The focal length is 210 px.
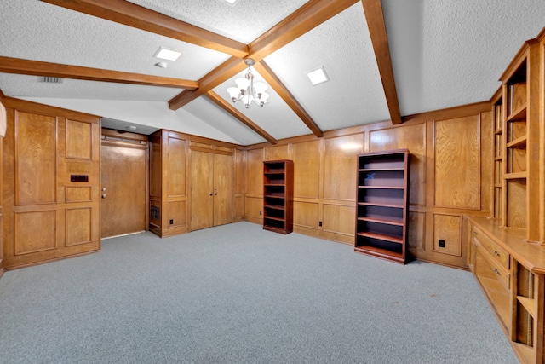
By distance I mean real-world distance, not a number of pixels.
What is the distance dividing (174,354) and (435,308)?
2.40m

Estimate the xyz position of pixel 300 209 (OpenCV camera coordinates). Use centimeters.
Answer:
(67, 66, 503)

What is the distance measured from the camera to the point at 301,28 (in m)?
2.13

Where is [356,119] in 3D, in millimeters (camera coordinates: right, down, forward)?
(1573, -1166, 3885)

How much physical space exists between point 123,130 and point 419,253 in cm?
626

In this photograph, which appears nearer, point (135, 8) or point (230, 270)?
point (135, 8)

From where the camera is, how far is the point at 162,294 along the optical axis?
2279 mm

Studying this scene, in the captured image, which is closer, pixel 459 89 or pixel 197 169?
pixel 459 89

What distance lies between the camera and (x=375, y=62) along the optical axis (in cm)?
258

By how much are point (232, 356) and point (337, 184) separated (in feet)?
11.7

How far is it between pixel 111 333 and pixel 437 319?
2843 mm

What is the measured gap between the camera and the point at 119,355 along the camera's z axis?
149 cm

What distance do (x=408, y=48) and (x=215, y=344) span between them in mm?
3413

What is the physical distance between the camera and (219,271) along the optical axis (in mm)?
2863

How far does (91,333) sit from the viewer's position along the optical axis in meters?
1.70

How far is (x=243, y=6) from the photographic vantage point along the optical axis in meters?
1.95

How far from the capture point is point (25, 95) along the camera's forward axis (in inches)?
116

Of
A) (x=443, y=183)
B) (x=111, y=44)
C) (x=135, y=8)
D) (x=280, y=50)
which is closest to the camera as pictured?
(x=135, y=8)

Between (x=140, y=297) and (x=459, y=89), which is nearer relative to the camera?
(x=140, y=297)

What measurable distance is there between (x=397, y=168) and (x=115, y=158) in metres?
5.62

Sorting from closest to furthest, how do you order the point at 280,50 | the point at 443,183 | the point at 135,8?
the point at 135,8, the point at 280,50, the point at 443,183

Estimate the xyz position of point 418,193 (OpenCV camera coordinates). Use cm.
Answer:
(239, 20, 339)

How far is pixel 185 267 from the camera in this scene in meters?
3.00
